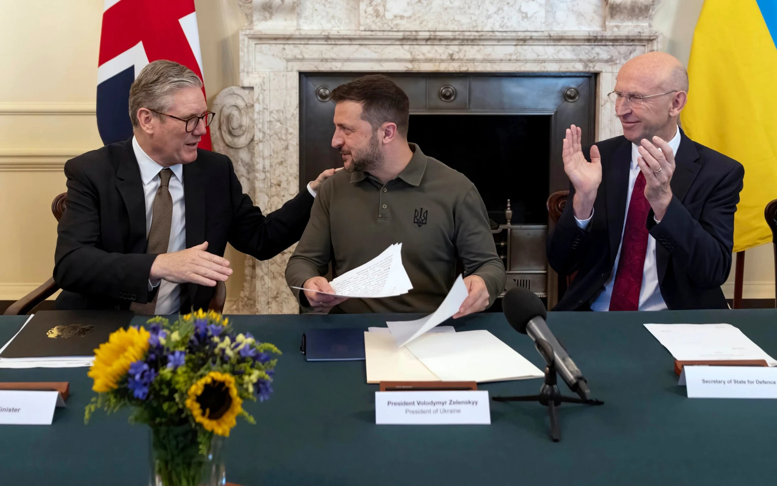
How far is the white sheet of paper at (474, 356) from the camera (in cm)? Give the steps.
Edge pixels: (405, 346), (543, 374)
Actual size across the line of sight ~ 28.8 cm
Size in pixels = sqrt((543 - 405)**2 + (374 - 346)**2) = 141 px
Focal length ~ 650 px
Depth = focal length * actual size / size in pixels = 650 * 28.8 / 141 = 132.8 cm
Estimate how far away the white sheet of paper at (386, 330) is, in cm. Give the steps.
Edge pixels: (368, 329), (454, 329)
Actual size across the line of sight ~ 20.3 cm
Size in pixels = 454 - 368 = 86 px
Depth = focal length * actual size / size in pixels = 650 * 20.3 / 86 = 153.4 cm
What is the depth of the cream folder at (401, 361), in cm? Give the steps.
Edge pixels: (366, 378), (438, 378)
Actual size across the line of sight ~ 14.6 cm
Size in pixels = 438 - 366 = 72 px
Depth = focal length * actual size / size in pixels = 650 * 14.6 / 72 = 131.8 cm
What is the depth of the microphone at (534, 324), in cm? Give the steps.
Edge pixels: (521, 287), (584, 401)
Actual size across the line of sight ~ 21.8 cm
Size in pixels = sqrt((584 - 521)**2 + (401 - 287)**2) = 130 px
Depth = focal length * actual size / size in pixels = 650 * 21.8 / 130 = 109.0 cm
